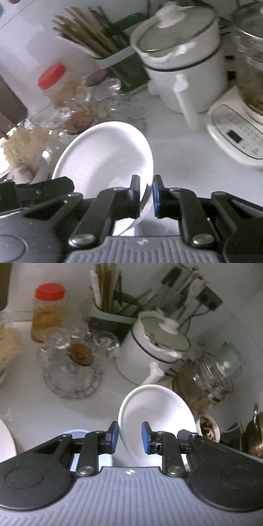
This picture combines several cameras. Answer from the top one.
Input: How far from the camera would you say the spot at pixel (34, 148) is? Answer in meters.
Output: 0.459
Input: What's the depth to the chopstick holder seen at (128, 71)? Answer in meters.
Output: 0.512
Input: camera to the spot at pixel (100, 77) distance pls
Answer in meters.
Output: 0.436
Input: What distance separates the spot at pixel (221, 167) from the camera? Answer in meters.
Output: 0.336
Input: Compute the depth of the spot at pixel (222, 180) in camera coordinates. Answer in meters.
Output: 0.321
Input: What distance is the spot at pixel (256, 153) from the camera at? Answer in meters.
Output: 0.285
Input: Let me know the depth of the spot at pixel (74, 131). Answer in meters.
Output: 0.356
